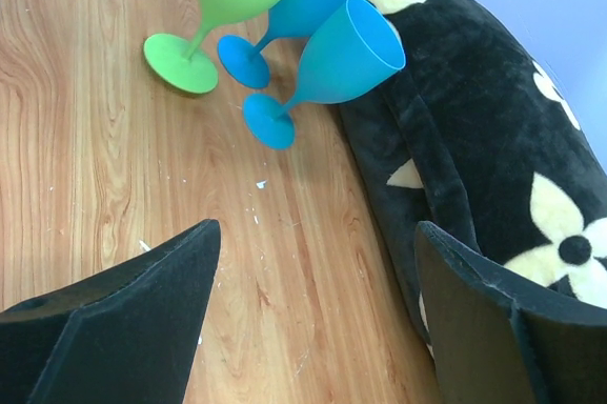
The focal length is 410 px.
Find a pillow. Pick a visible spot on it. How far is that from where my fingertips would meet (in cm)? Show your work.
Where the fingertips would meet: at (315, 231), depth ≈ 14.9 cm
Pillow: at (468, 143), depth ≈ 43.9 cm
Forward = object depth − fingertip depth = 43.9 − 14.9 = 29.0 cm
Right of the fingertips ≈ 15.2 cm
Down from the fingertips ≈ -5.6 cm
Total distance = √(forward² + right² + down²) = √(29.0² + 15.2² + (-5.6)²) = 33.2 cm
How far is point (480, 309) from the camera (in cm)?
8.4
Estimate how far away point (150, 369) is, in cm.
9.3
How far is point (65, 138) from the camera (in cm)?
30.1
